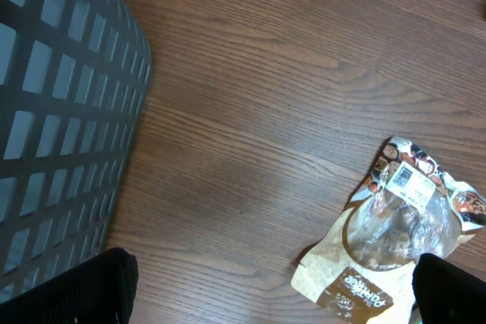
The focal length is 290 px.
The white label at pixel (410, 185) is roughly 4.9 cm across.
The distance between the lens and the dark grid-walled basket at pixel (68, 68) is 18.2 cm.
